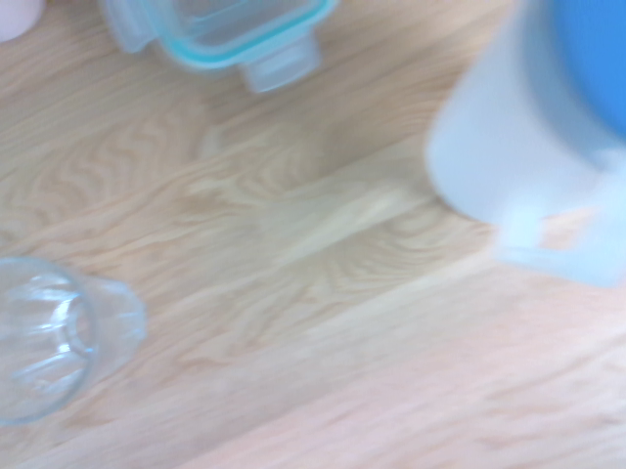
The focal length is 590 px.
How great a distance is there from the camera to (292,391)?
0.440 m

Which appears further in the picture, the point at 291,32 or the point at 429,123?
the point at 429,123

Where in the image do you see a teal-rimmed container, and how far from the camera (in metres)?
(236, 33), 0.394 metres

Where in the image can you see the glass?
[49,337]

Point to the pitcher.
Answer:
(548, 147)

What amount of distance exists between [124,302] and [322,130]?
0.192m

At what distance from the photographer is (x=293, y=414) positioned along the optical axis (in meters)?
0.438

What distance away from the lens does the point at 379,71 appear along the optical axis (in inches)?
18.18

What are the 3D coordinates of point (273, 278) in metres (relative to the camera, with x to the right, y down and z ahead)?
(-0.031, 0.037, 0.447)

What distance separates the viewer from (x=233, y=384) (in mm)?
439

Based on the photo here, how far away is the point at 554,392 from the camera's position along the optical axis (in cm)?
44.3

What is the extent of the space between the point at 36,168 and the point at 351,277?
0.824 feet

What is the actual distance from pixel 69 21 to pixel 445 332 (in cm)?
37.3

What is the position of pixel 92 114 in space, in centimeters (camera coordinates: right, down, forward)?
(-16.9, -8.8, 45.6)

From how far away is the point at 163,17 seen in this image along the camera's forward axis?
39.1 cm

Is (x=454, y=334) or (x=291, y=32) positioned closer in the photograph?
(x=291, y=32)

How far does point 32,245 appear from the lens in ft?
1.461

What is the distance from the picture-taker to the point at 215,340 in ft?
1.450

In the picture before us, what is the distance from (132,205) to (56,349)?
0.379 ft
